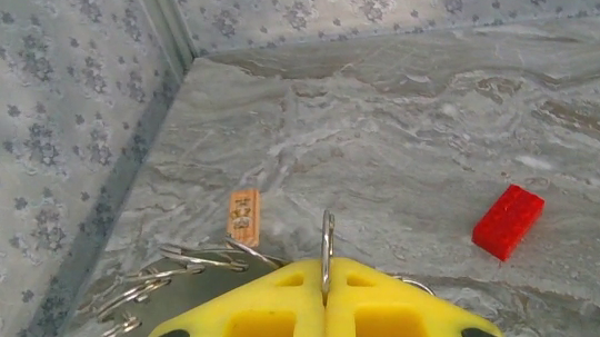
Q1. A list of the two items meant to run from right to left was accidentally written left to right. Which item heads that mistaken list, the red block located at (505, 225) or the small orange tag located at (242, 218)? Answer in JSON.
A1. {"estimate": "the small orange tag"}

Q2. If you faced the camera, which of your ears, left or right, would be nearer to the red block located at (505, 225)? Answer in JSON.
A2. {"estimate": "left"}

